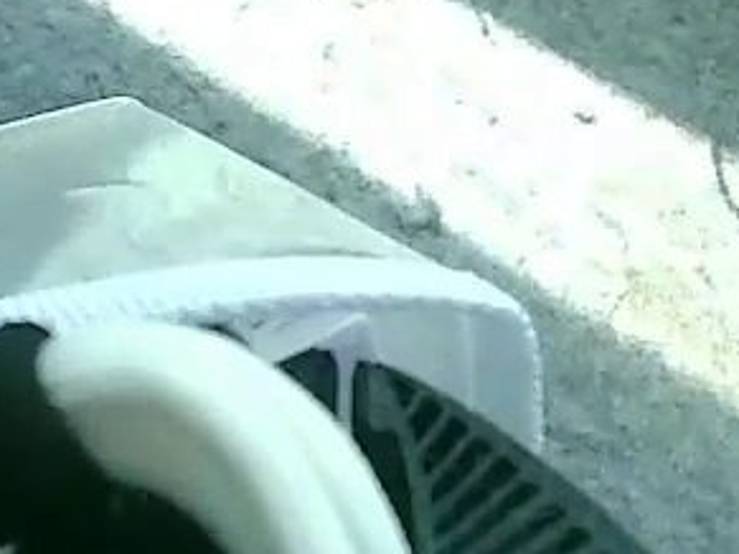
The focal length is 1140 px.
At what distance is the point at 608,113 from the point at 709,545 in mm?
128

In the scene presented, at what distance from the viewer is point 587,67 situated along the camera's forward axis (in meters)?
0.349

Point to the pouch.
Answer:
(39, 207)

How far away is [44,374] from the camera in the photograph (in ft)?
0.302

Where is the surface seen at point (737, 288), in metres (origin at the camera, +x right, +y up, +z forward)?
(0.105, -0.003, 0.324)

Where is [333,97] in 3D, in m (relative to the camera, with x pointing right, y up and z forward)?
(-0.011, 0.052, 0.333)

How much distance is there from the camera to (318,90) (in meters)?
0.334

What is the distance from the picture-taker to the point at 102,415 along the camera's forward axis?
92 millimetres

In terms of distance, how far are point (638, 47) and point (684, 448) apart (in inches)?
5.08

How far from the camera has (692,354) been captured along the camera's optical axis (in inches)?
12.35

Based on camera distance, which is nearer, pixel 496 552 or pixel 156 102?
pixel 496 552

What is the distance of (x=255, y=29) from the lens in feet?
1.113

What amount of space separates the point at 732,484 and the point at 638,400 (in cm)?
3.1

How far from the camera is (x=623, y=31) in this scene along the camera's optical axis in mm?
357

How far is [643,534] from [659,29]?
0.161m

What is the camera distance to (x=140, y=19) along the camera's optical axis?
0.335m
